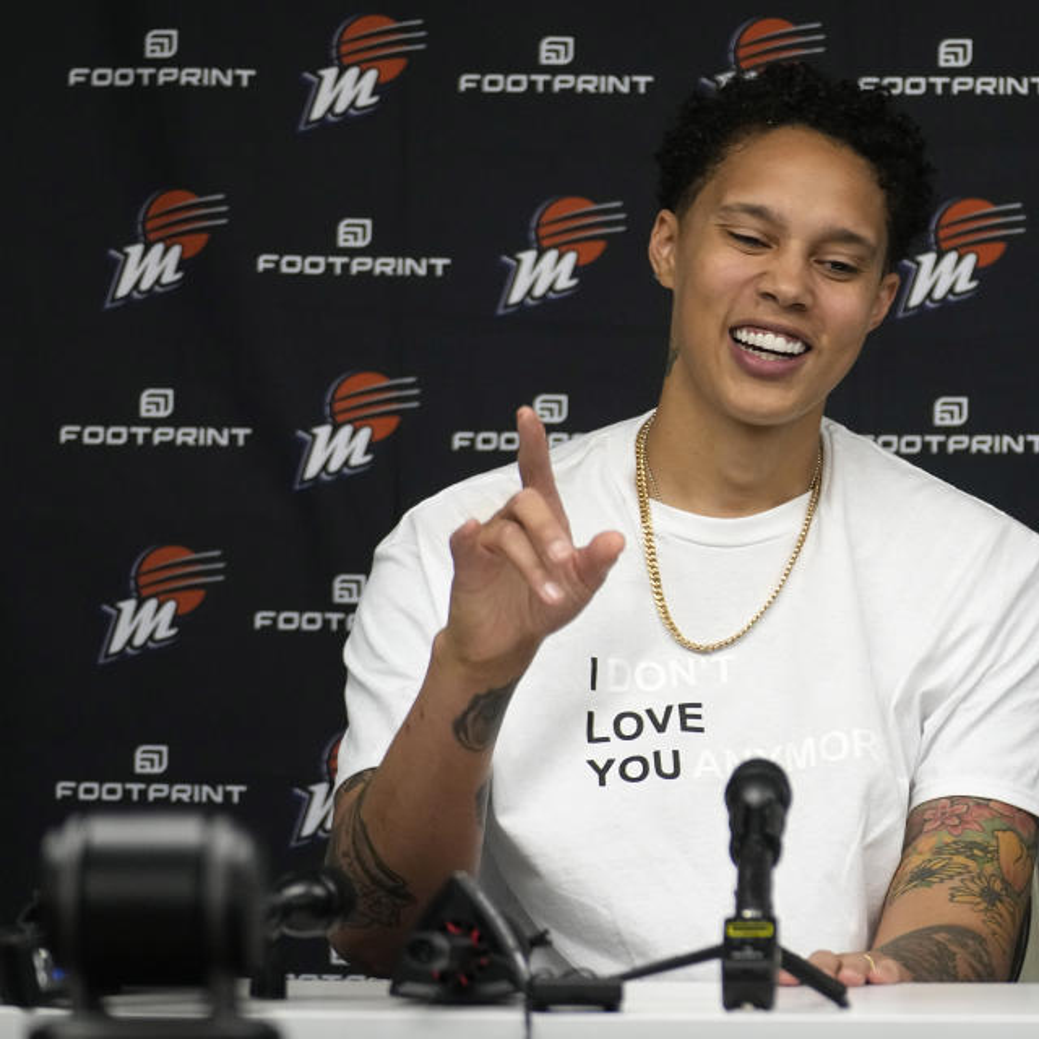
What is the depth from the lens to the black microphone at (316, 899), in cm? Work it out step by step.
Opposite edges: (268, 903), (354, 903)
Physical size across the line of sight: about 5.9 cm
Size in pixels = 354 - 268 = 86 px
Focal length: about 10180 px
Depth = focal length * physical size / size in pixels = 10180 * 5.9 / 86 = 698.4 cm
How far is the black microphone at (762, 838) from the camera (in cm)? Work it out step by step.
Opposite edges: (758, 757), (758, 916)
Physical size across the line of sight: about 10.7 cm
Size in pixels = 916 - 757 = 159 px
Depth = focal length * physical size / size in pixels = 10180 * 10.7 / 159 = 685.1 cm
